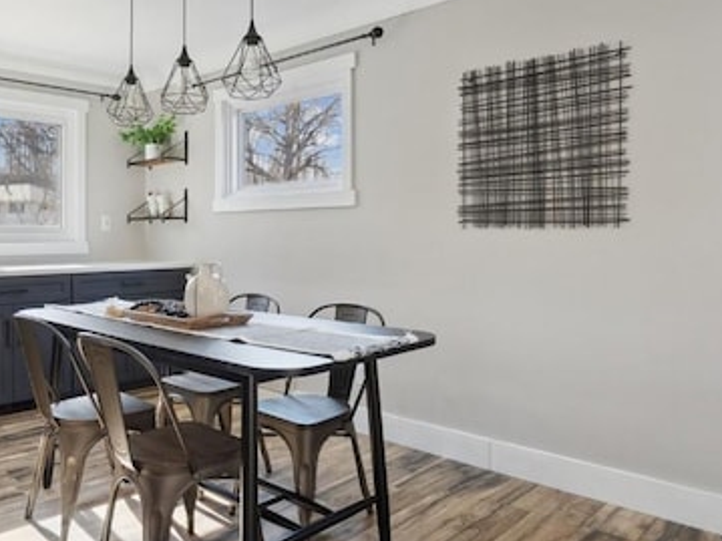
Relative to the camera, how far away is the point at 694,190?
270cm

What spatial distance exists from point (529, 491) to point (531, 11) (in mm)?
2180

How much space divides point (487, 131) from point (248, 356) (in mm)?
1848

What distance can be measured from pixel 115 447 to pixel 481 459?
1947 mm

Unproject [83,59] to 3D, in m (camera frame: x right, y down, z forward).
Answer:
(-1.99, -1.52, 4.35)

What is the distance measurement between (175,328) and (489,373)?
1610mm

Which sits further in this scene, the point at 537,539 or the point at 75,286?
the point at 75,286

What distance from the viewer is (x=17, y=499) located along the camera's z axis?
8.35ft

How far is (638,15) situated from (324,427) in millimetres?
2096

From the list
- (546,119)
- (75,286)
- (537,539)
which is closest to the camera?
(537,539)

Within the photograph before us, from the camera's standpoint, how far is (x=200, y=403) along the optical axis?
268 cm

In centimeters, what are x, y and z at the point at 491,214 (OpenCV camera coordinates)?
(61, -27, 320)

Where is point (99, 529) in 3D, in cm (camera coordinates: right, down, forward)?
(-100, 100, 234)

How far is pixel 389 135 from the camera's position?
3.55 m

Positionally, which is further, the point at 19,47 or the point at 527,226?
the point at 19,47

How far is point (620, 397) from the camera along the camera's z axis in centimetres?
290

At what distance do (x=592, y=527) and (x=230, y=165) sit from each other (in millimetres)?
3072

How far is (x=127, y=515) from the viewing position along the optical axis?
8.18 ft

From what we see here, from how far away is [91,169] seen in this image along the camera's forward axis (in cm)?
470

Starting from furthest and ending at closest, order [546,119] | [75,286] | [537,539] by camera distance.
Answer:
[75,286] → [546,119] → [537,539]

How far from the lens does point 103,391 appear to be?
1.84 m

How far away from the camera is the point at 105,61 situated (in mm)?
4443
